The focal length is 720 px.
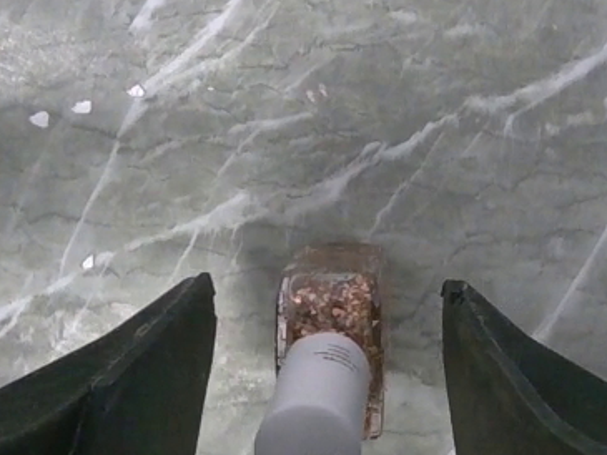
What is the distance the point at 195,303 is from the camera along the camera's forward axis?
0.13 meters

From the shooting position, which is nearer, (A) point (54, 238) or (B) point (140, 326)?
(B) point (140, 326)

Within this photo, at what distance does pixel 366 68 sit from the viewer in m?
0.16

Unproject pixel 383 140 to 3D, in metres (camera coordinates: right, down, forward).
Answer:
(0.018, -0.020, 0.161)

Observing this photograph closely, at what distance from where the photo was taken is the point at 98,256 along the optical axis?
176 millimetres

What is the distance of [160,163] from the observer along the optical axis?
0.17 m

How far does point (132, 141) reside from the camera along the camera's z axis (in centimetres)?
16.9

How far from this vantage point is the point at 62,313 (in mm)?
180

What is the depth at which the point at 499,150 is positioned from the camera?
0.518 feet

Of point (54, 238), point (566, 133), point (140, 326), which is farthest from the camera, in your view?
point (54, 238)

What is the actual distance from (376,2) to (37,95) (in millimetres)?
81

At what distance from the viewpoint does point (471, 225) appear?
0.16 m

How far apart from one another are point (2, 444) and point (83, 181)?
0.11 metres

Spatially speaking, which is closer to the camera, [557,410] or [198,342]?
[557,410]

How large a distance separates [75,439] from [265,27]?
10.6cm

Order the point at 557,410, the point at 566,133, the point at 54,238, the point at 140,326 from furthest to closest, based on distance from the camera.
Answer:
1. the point at 54,238
2. the point at 566,133
3. the point at 140,326
4. the point at 557,410

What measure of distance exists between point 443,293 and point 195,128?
67 mm

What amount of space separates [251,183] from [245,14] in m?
0.04

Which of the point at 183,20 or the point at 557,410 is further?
the point at 183,20

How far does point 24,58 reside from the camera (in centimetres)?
16.9

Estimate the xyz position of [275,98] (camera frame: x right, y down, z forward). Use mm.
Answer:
(-6, -29, 163)

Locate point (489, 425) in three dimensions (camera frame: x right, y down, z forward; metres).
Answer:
(0.023, 0.024, 0.088)

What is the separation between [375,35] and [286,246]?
2.05 inches
